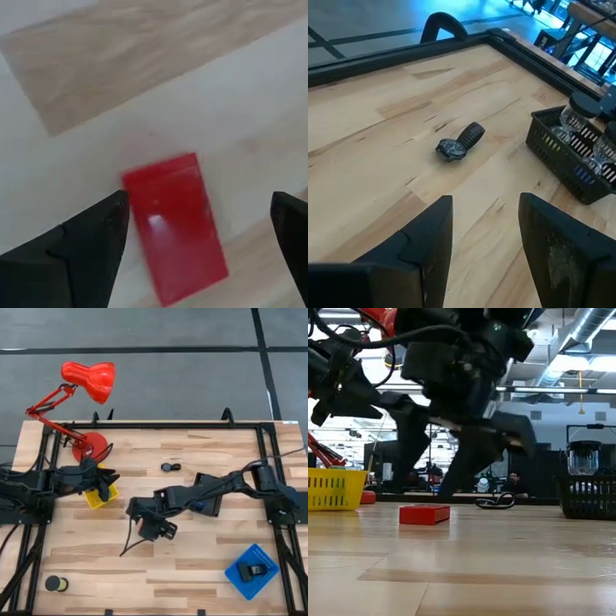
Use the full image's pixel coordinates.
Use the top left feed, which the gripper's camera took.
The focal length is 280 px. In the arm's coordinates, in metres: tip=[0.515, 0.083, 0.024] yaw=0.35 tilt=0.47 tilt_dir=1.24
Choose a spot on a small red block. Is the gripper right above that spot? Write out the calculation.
Small red block: pixel (175, 226)
Where the gripper would land: (187, 196)
Error right in the picture ≈ -0.005 m
Error up in the picture ≈ -0.013 m
Picture right, in the arm's axes = (cos(yaw), sin(yaw)) = (cos(0.35), sin(0.35)) = (0.939, 0.343)
Picture up, in the arm's axes = (-sin(yaw), cos(yaw)) = (-0.343, 0.939)
Move = error right × picture right + error up × picture up = -0.005 × (0.939, 0.343) + (-0.013) × (-0.343, 0.939) = (0.000, -0.014) m
New position = tip + move = (0.515, 0.083) + (0.000, -0.014) = (0.515, 0.069) m
Distance to move = √(0.000² + (-0.014)²) = 0.014 m
Lined up (within 0.02 m)? 0.014 < 0.02, so yes
